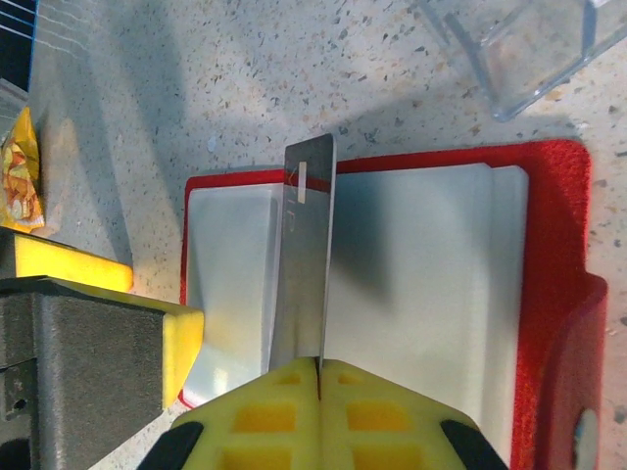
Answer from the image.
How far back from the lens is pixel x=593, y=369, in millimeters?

About 78mm from the camera.

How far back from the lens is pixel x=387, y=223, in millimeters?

About 108mm from the camera.

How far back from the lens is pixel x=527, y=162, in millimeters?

About 89mm from the camera.

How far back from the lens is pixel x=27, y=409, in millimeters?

About 108mm from the camera.

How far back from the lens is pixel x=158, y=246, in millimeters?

About 214mm from the camera.

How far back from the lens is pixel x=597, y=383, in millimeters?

About 78mm from the camera.

